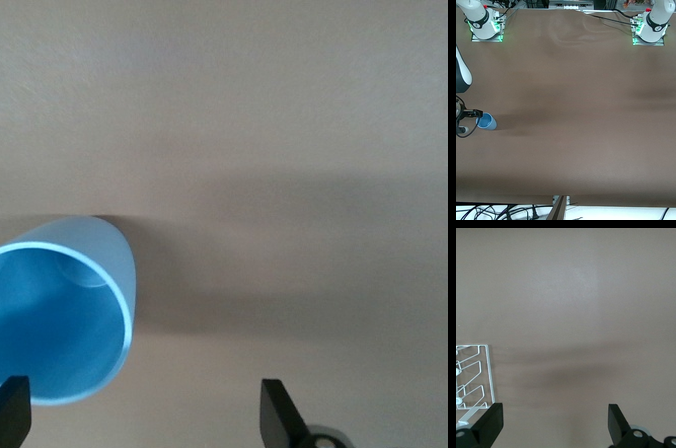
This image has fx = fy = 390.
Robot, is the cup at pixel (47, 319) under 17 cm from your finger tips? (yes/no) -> Yes.
